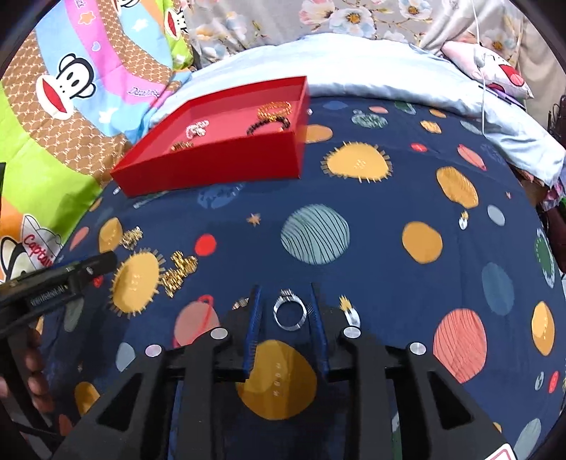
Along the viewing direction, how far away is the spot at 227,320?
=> The spot at 227,320 has a depth from the camera of 8.7 cm.
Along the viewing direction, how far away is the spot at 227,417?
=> The spot at 227,417 has a depth from the camera of 9.1 cm.
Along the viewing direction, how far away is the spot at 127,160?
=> The spot at 127,160 has a depth from the camera of 23.2 cm.
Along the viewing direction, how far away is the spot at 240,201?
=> The spot at 240,201 has a depth from the camera of 18.7 cm.
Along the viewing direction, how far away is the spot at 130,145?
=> The spot at 130,145 has a depth from the camera of 35.7 cm.
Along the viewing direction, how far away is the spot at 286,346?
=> The spot at 286,346 has a depth from the camera of 11.4 cm.
